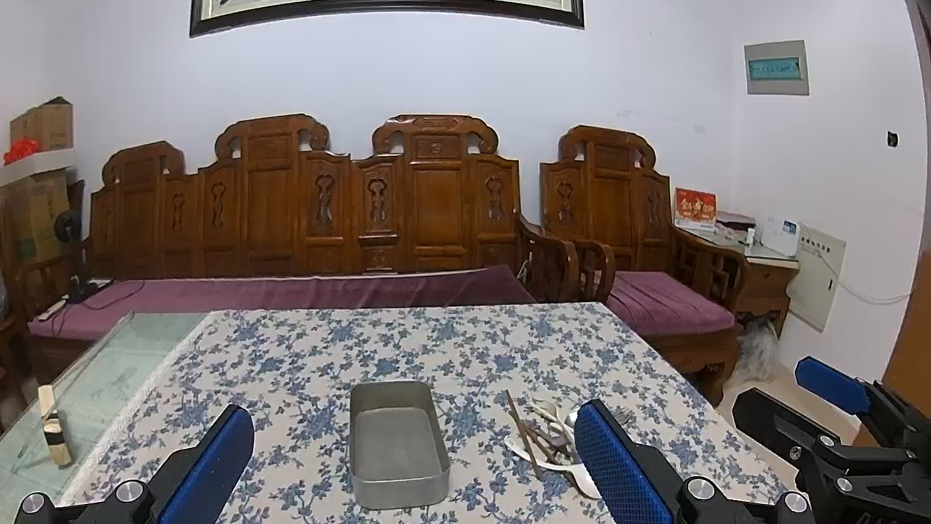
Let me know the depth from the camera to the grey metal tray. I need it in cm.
That's 53.2 centimetres.

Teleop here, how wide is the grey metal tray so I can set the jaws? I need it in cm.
Looks like 13.5 centimetres.

